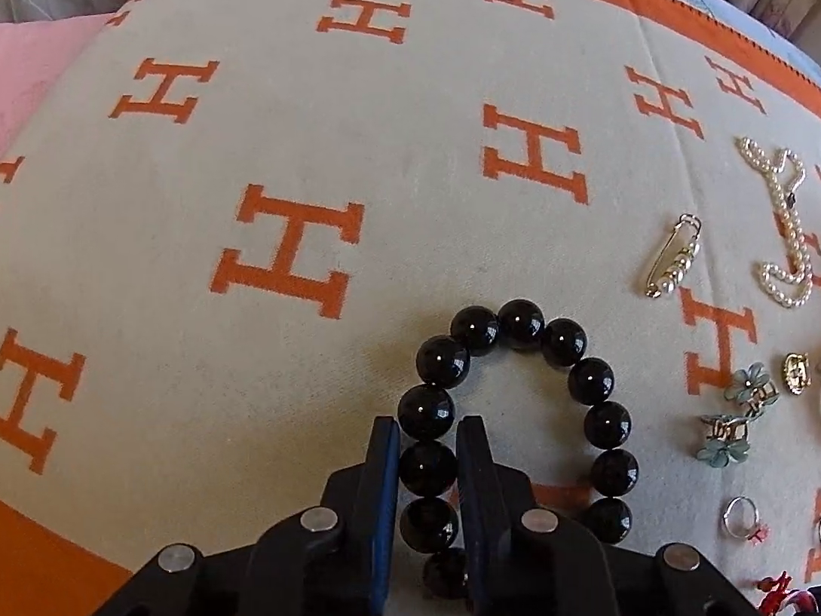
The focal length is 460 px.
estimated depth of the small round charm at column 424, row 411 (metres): 0.12
